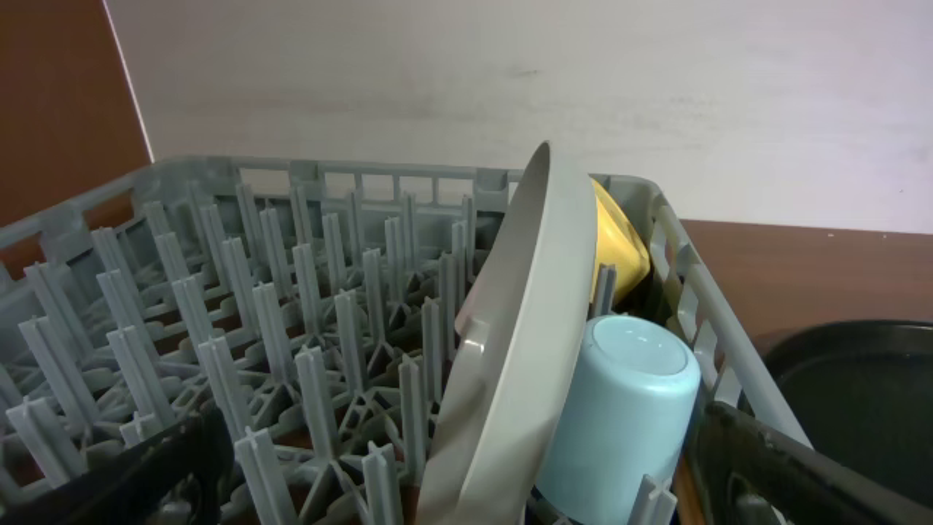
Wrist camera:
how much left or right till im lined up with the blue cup Looks like 6.6cm right.
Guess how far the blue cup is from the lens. 20.5cm or so.
